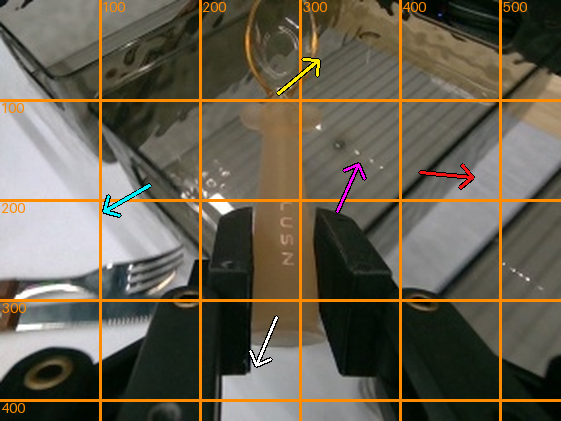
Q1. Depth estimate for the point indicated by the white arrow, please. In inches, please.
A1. 7.6 in

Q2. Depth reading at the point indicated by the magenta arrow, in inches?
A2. 10.5 in

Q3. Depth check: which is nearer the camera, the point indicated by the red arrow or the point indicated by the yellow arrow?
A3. the point indicated by the red arrow

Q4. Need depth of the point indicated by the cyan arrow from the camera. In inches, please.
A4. 9.7 in

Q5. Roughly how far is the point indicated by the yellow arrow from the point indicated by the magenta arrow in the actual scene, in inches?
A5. 4.6 in

